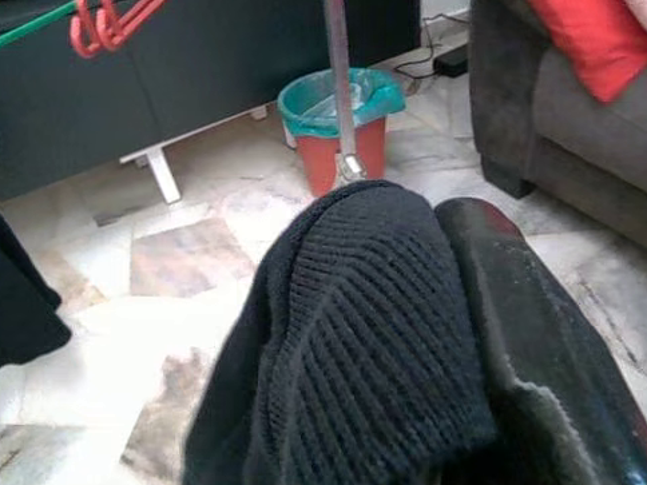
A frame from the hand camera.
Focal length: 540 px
<question>The spot at pixel [284, 301] is how far from the camera? Roughly is fine.</question>
<answer>7 cm.</answer>
<question>Estimate how far from the lens the spot at pixel [83, 438] is. Roughly is fine.</question>
<answer>93 cm.</answer>
<question>does the spot at pixel [301, 193] exceed 79 cm in distance from the camera</question>
<answer>Yep.</answer>
<question>Do you think the spot at pixel [638, 206] or the spot at pixel [538, 266] is closer to the camera?</question>
<answer>The spot at pixel [538, 266].</answer>
